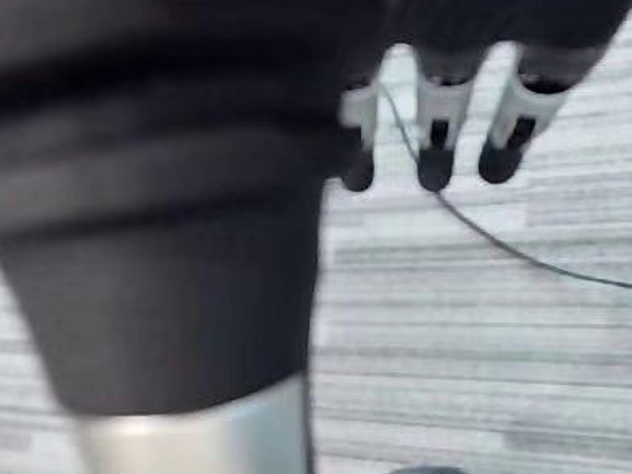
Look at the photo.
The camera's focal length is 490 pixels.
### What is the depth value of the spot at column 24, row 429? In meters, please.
approximately 0.760 m

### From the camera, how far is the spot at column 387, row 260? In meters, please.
approximately 0.675 m

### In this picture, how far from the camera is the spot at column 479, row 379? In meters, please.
approximately 0.572 m

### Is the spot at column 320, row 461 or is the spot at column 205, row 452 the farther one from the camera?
the spot at column 320, row 461

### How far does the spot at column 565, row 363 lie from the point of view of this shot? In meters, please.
approximately 0.543 m

